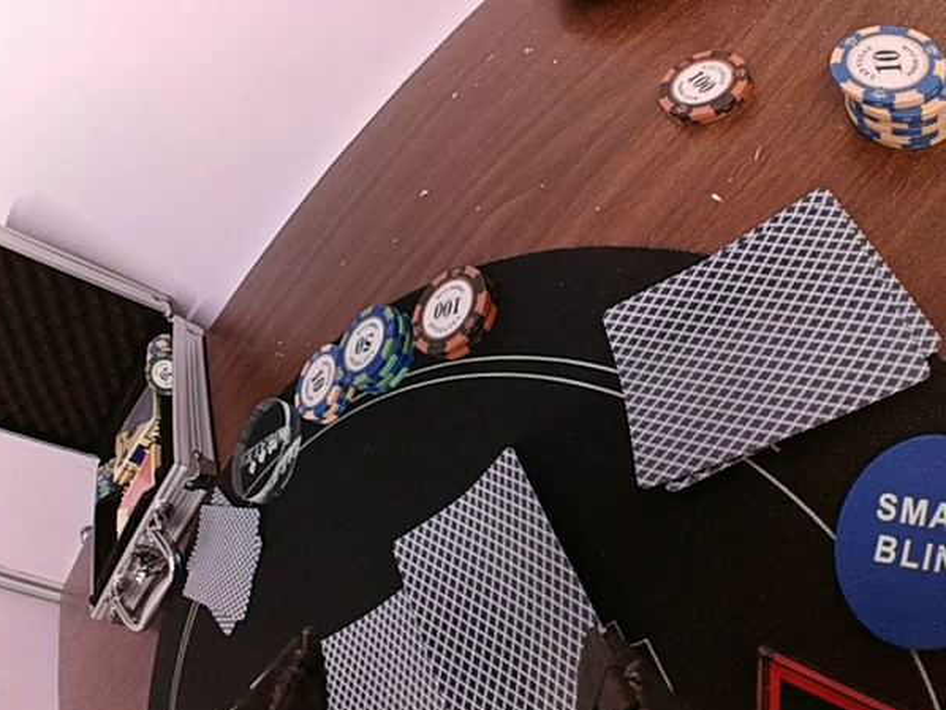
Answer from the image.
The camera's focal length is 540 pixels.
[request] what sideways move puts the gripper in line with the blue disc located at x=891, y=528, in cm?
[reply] right: 9.9 cm
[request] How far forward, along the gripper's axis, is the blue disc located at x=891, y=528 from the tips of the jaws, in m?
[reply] 0.005 m
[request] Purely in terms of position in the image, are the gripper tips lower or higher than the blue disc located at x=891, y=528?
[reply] lower
